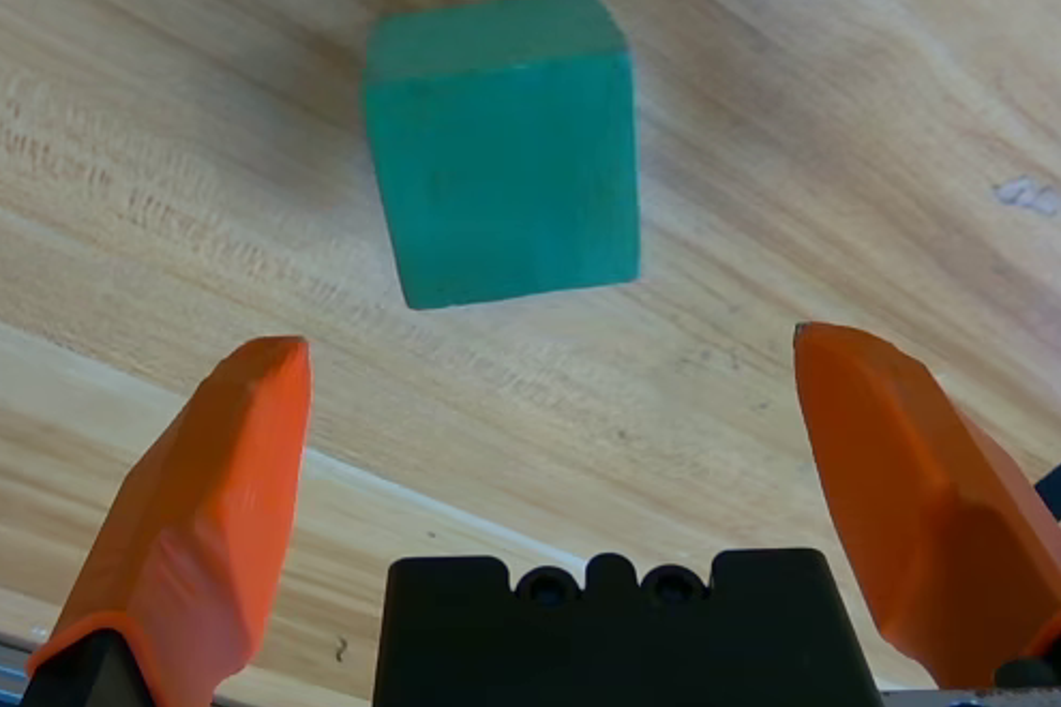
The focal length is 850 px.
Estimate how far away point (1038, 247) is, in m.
0.19
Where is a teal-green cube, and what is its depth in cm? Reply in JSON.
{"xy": [500, 127], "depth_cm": 12.7}
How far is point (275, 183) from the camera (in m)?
0.17
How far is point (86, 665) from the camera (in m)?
0.08
